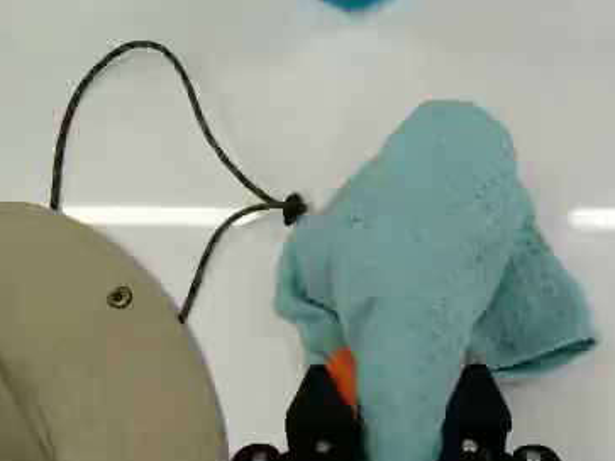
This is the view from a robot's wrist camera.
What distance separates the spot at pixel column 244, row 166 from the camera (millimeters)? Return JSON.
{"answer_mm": 265}
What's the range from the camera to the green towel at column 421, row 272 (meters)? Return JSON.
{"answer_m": 0.110}
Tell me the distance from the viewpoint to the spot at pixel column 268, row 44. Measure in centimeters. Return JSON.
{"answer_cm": 29.4}
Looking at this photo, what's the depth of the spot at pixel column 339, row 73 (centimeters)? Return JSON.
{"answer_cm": 27.1}
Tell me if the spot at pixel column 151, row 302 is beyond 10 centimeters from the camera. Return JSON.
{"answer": true}
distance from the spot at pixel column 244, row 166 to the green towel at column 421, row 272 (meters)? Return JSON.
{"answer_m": 0.176}
